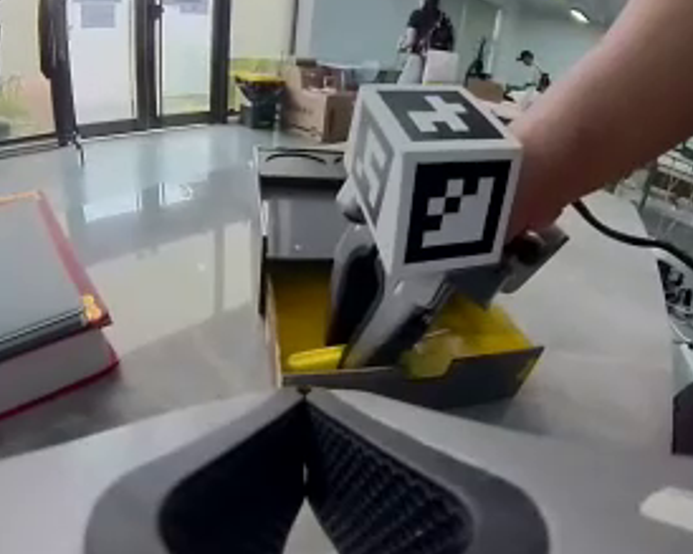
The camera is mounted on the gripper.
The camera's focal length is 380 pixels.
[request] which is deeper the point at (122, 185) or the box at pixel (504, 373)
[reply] the point at (122, 185)
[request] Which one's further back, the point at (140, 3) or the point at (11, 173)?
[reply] the point at (140, 3)
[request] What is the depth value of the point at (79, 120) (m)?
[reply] about 2.57 m
